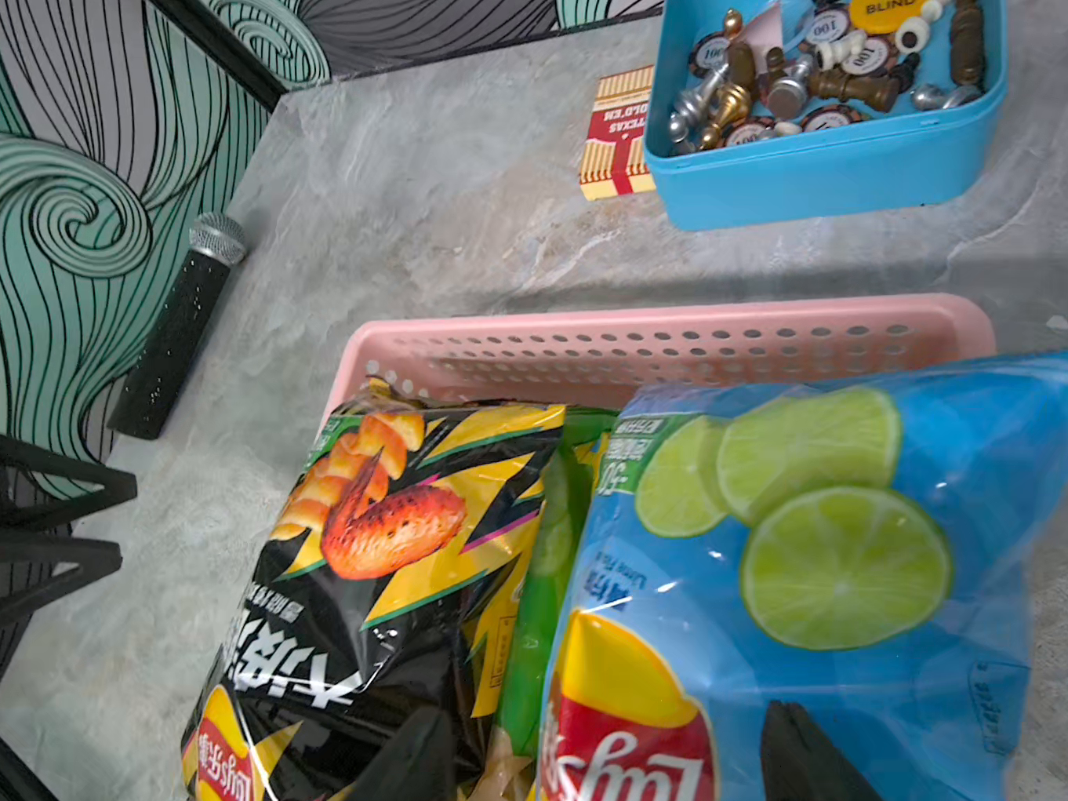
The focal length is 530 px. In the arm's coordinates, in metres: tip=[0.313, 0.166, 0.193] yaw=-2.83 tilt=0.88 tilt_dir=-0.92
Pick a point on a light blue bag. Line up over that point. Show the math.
Light blue bag: at (899, 522)
Spot straight below the gripper: (664, 708)
Error right in the picture: about 0.059 m
Error up in the picture: about 0.039 m
Picture right, in the arm's axes = (cos(yaw), sin(yaw)) = (cos(-2.83), sin(-2.83)) = (-0.952, -0.307)
Picture up, in the arm's axes = (-sin(yaw), cos(yaw)) = (0.307, -0.952)
Move = error right * picture right + error up * picture up = 0.059 * (-0.952, -0.307) + 0.039 * (0.307, -0.952) = (-0.044, -0.055) m
New position = tip + move = (0.313, 0.166) + (-0.044, -0.055) = (0.269, 0.111) m
Distance to move = sqrt((-0.044)^2 + (-0.055)^2) = 0.070 m
Lined up before the move (within 0.02 m)? 0.070 >= 0.02, so no
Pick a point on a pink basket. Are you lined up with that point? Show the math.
Pink basket: at (564, 355)
Spot straight below the gripper: (664, 708)
Error right in the picture: about -0.080 m
Error up in the picture: about 0.158 m
Picture right, in the arm's axes = (cos(yaw), sin(yaw)) = (cos(-2.83), sin(-2.83)) = (-0.952, -0.307)
Picture up, in the arm's axes = (-sin(yaw), cos(yaw)) = (0.307, -0.952)
Move = error right * picture right + error up * picture up = -0.080 * (-0.952, -0.307) + 0.158 * (0.307, -0.952) = (0.125, -0.126) m
New position = tip + move = (0.313, 0.166) + (0.125, -0.126) = (0.438, 0.040) m
Distance to move = sqrt(0.125^2 + (-0.126)^2) = 0.177 m
Lined up (within 0.02 m)? 0.177 >= 0.02, so no
